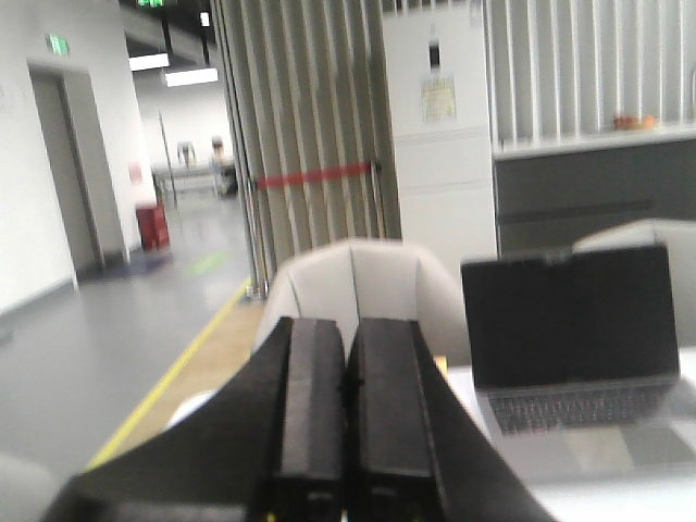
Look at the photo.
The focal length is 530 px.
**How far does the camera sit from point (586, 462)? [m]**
About 0.636 m from the camera.

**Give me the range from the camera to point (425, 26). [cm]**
About 318.4 cm from the camera.

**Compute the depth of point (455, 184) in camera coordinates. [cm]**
About 337.8 cm.

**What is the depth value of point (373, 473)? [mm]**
It's about 71 mm away.

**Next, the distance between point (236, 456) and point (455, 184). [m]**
I get 3.395 m.

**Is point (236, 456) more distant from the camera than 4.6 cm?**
yes

